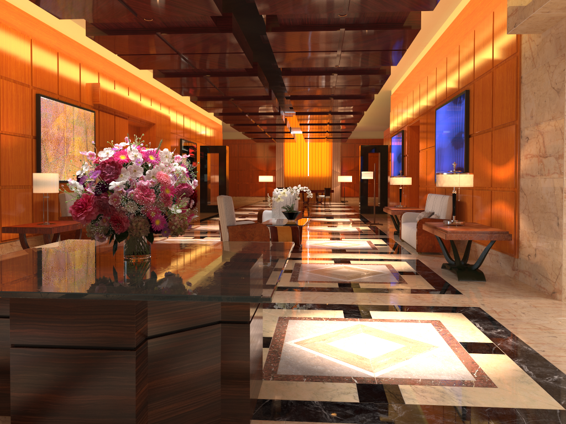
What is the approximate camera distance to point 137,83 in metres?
12.5

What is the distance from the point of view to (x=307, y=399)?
8.52 ft

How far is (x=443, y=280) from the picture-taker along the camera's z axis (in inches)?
226

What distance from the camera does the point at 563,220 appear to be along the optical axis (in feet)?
15.5

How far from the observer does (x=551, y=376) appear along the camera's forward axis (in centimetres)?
291

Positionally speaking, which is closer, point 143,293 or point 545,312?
point 143,293

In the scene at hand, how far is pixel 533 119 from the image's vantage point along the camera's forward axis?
5.40 metres

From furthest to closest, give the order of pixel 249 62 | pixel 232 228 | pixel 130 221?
1. pixel 249 62
2. pixel 232 228
3. pixel 130 221

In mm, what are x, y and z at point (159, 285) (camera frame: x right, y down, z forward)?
(-488, 366, 1933)

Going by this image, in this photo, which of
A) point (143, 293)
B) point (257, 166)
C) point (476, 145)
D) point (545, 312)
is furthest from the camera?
point (257, 166)

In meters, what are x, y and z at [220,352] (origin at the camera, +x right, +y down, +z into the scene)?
(-0.30, 0.76, 2.31)

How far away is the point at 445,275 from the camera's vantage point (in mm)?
6077

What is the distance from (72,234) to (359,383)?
6.48 m

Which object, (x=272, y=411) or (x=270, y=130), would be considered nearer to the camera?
(x=272, y=411)

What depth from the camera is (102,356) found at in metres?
1.95

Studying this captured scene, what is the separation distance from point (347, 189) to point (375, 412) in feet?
89.0

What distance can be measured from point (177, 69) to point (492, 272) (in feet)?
22.4

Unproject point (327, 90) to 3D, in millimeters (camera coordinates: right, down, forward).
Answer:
(1030, -2367, 11335)

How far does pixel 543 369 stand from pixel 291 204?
7016mm

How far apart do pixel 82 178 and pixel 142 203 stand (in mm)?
383

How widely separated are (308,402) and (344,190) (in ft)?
86.9

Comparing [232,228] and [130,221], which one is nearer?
[130,221]

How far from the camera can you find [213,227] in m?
12.4
